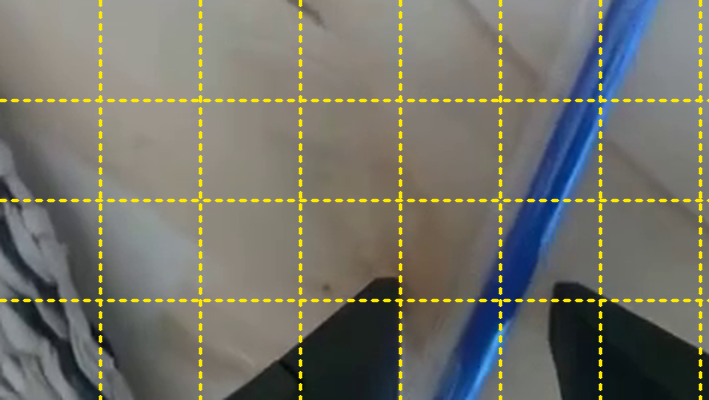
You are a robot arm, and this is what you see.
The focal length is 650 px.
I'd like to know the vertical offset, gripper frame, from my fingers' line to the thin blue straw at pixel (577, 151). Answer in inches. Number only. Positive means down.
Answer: -1.1
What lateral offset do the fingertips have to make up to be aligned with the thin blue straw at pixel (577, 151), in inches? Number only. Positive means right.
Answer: 0.5
